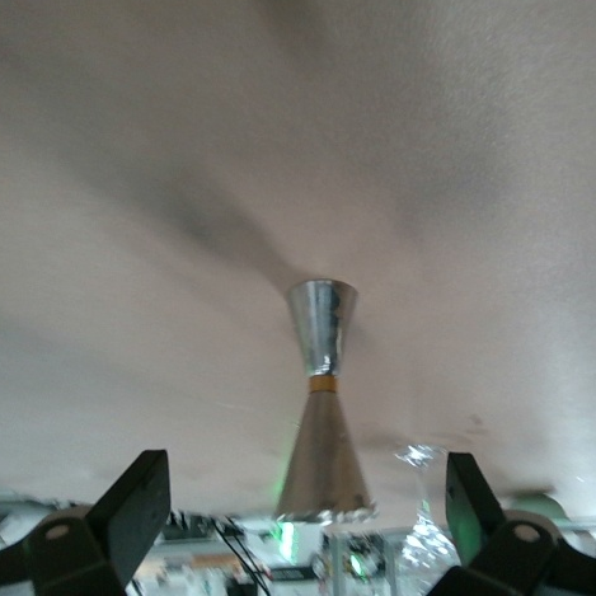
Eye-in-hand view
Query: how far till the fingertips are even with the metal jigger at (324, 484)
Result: 5.3 cm
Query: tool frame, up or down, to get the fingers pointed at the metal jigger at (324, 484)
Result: Down
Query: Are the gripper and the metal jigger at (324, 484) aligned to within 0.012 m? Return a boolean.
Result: False
